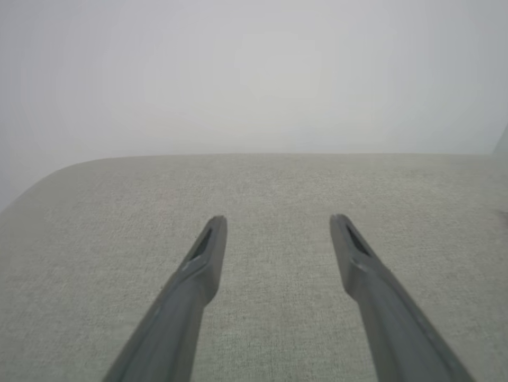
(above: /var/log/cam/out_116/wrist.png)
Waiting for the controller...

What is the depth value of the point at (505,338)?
17.4cm.
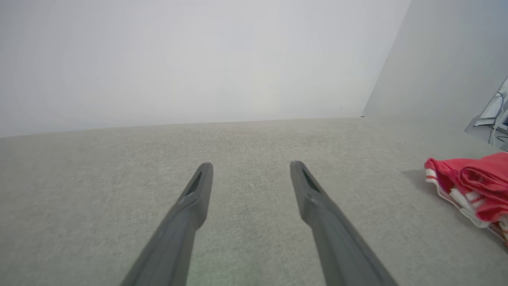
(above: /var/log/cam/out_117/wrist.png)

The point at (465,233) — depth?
18.6cm.
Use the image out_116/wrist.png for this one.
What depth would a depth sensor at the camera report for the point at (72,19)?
48.0cm.
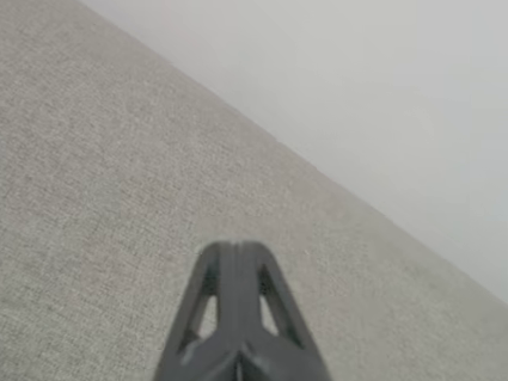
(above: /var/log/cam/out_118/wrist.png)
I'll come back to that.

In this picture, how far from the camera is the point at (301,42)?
65.0cm.
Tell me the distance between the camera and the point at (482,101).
69.2cm.
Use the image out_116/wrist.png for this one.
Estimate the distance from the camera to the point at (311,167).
39.1cm.
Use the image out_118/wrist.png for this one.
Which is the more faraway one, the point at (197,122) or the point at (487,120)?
The point at (487,120).
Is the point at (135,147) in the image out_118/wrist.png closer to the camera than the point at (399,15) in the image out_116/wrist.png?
Yep.
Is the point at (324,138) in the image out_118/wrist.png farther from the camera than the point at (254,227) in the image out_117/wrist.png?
Yep.
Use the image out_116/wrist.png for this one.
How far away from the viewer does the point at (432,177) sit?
35.6cm.
